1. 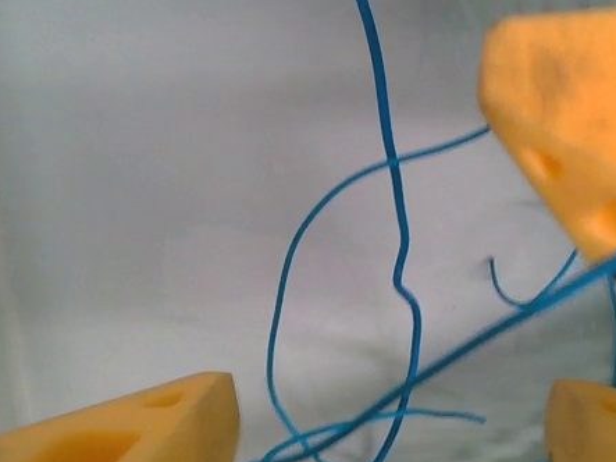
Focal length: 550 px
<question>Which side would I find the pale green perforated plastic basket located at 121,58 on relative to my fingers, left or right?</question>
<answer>For the pale green perforated plastic basket located at 121,58, it's left.</answer>
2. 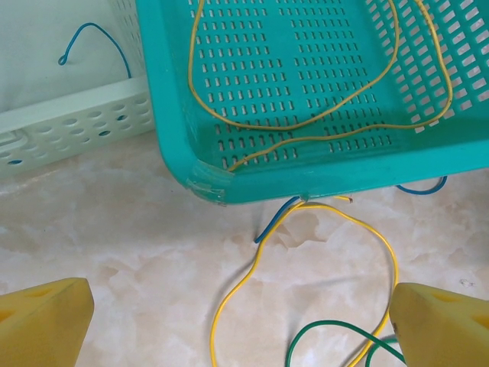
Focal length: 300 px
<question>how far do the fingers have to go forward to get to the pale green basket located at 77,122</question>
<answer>The pale green basket located at 77,122 is 10.0 cm ahead.</answer>
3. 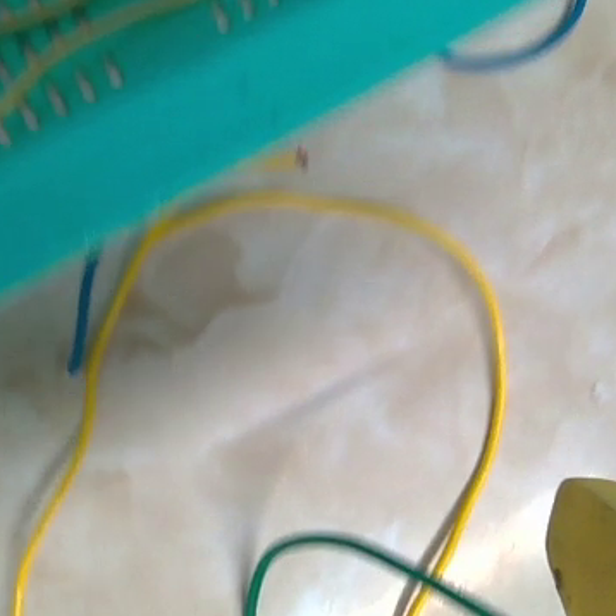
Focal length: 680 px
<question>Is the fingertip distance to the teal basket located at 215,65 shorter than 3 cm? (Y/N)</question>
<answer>N</answer>
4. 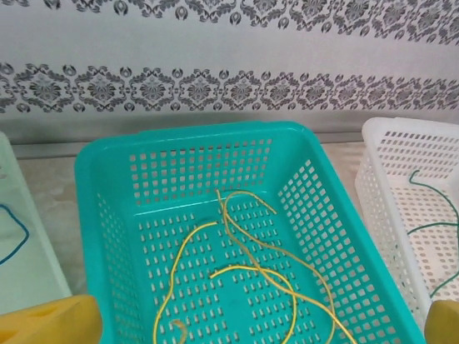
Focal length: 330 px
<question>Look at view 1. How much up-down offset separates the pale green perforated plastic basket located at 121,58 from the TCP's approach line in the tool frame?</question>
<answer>Jog 2.2 cm up.</answer>
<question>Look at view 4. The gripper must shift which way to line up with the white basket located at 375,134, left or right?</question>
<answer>From what I can see, right.</answer>
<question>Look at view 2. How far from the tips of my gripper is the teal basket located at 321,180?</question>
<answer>Approximately 7.4 cm.</answer>
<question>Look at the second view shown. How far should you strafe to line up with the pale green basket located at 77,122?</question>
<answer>About 9.5 cm left.</answer>
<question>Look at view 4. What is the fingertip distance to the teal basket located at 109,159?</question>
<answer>Around 27.8 cm, I'd say.</answer>
